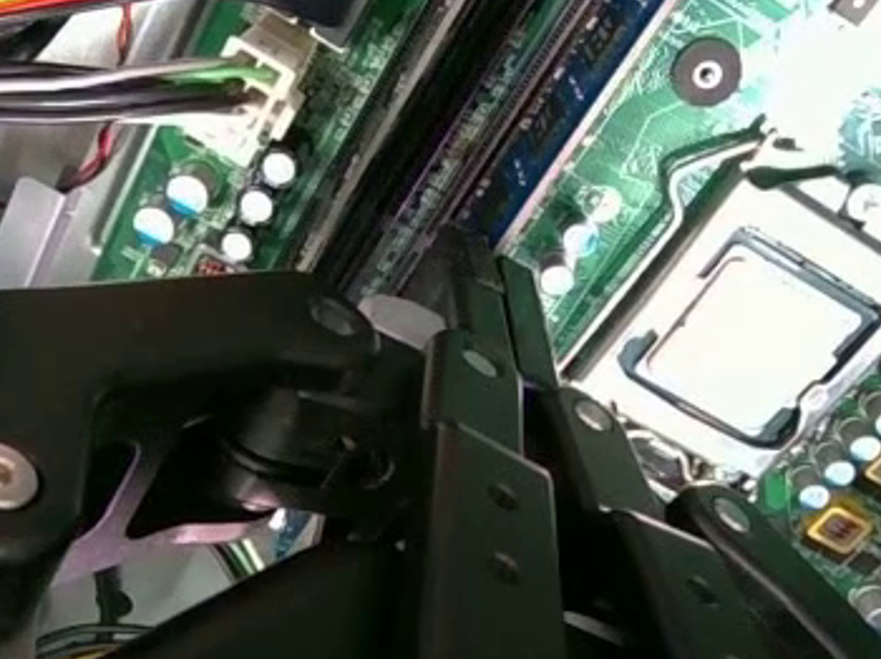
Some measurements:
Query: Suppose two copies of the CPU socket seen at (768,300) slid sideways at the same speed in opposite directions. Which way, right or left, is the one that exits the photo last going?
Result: left
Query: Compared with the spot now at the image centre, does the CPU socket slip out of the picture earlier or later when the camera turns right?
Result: later
